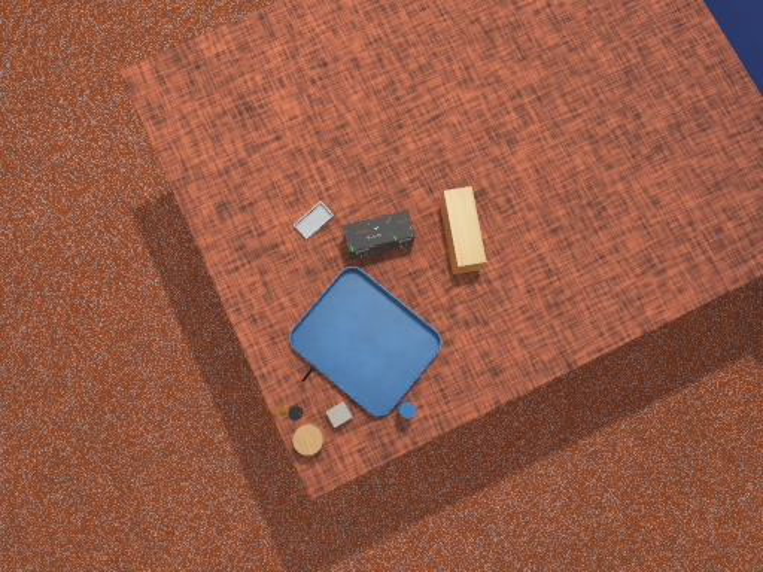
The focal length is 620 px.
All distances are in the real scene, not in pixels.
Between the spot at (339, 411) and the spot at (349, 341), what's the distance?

125 mm.

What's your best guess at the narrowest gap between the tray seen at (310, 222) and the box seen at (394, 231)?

38 mm.

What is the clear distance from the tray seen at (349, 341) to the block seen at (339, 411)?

13 mm.

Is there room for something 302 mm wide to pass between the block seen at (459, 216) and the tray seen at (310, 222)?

No.

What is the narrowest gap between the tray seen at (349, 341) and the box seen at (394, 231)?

16 mm.

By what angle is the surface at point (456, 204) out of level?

0 degrees.

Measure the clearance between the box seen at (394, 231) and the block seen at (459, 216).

62 mm.

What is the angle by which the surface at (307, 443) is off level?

0 degrees.

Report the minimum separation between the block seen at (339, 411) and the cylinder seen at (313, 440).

22 mm.

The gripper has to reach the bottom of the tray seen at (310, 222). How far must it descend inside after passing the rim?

9 mm.

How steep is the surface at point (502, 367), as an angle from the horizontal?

0 degrees.

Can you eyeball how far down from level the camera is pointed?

81 degrees.

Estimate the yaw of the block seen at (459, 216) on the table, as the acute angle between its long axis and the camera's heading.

10 degrees.

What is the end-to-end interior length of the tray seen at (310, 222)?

62 mm.

